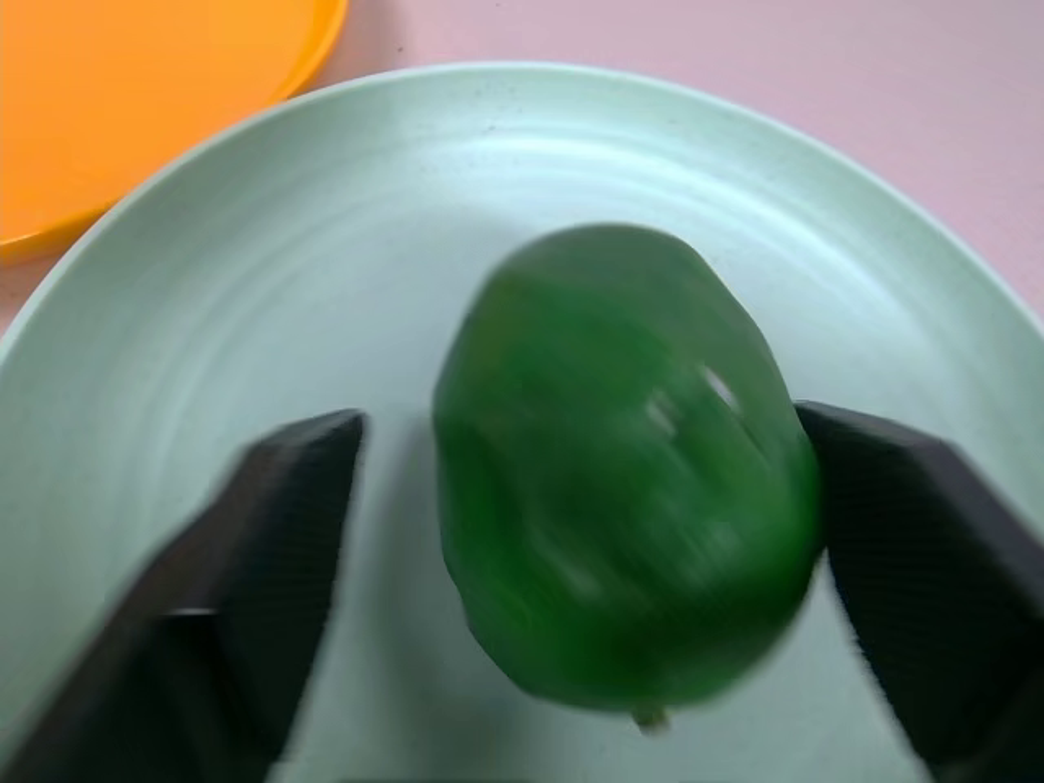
In the frame, the mint green plate at column 214, row 294 relative to the dark-green fruit at column 628, row 472 is on the left.
The mint green plate at column 214, row 294 is the target; the vertical direction the dark-green fruit at column 628, row 472 needs to travel in the image is up.
the depth move for the dark-green fruit at column 628, row 472 to reach the mint green plate at column 214, row 294, relative to the camera, is farther
